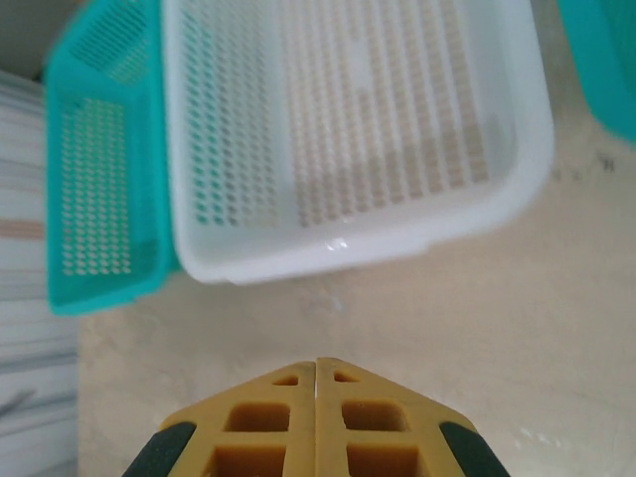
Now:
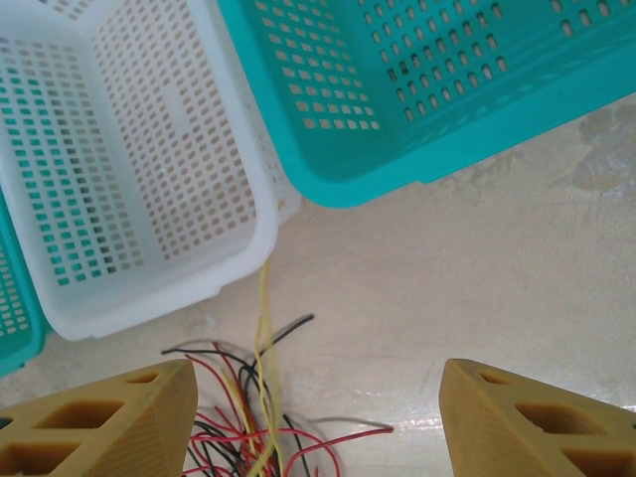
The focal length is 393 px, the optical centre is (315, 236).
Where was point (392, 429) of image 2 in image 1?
out of view
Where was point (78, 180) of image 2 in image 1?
[234, 126]
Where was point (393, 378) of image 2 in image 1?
[587, 427]
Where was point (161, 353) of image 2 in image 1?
[265, 330]
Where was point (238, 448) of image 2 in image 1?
hidden
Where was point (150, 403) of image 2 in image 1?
on the gripper
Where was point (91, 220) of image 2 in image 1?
[238, 168]
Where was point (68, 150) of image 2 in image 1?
[232, 94]
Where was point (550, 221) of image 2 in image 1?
out of view
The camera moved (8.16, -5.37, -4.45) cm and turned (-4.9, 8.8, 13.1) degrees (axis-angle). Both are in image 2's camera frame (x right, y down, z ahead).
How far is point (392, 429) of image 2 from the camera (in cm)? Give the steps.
Match in image 1: out of view, so can't triangulate
Depth by eye ≈ 31.0 cm
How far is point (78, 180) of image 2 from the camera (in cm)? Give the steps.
Match in image 1: (234, 126)
Lens distortion: small
Without the rotation = (234, 126) rotated by (4.9, -8.8, -13.1) degrees = (137, 113)
Disparity in y = 113 - 180 = -67 px
Pixels from centre = 113 - 236 = -123 px
Depth = (focal length × move down - pixels from centre × move ahead) / disparity = (393 × (-5.37) - (-123) × (-4.45)) / (-67) = (-2110.41 - 547.35) / (-67) = -2657.76 / (-67) = 39.7 cm
